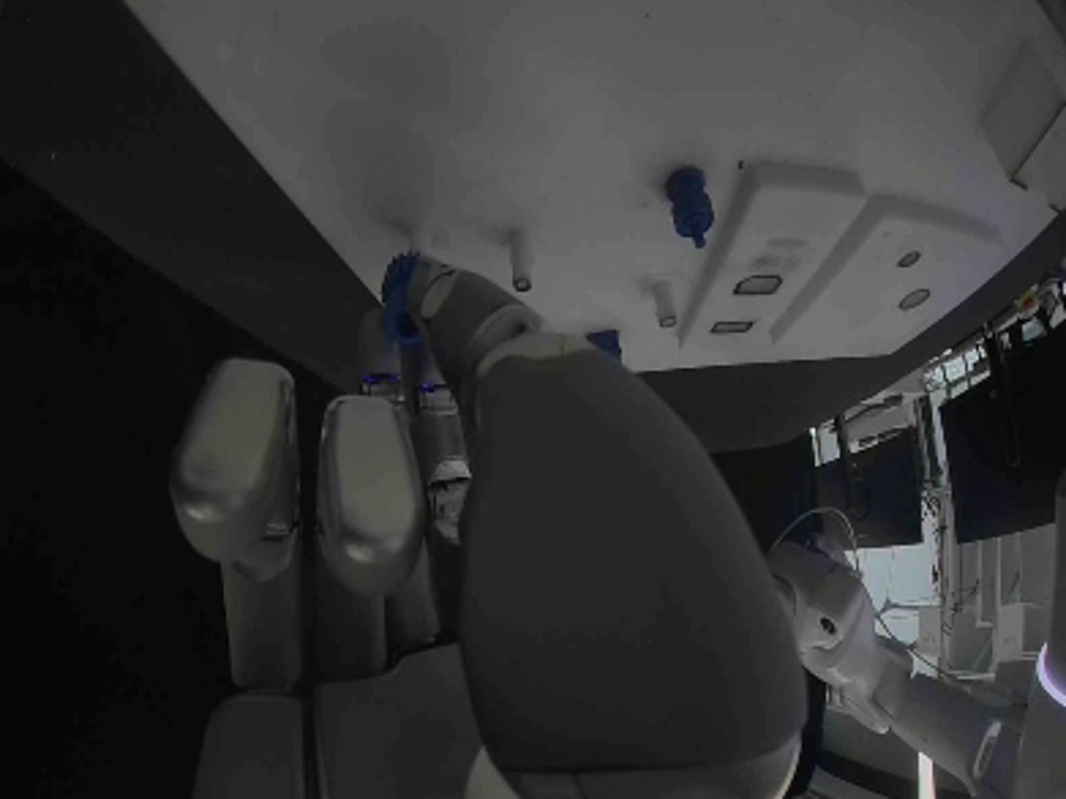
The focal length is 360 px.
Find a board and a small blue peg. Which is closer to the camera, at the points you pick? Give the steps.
Board: pixel (620, 74), depth ≈ 7.8 cm
Small blue peg: pixel (685, 194), depth ≈ 10.4 cm
Comparison: 7.8 < 10.4
Closer to the camera: board
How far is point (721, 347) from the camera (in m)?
0.214
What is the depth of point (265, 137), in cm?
8.6
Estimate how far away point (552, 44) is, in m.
0.072
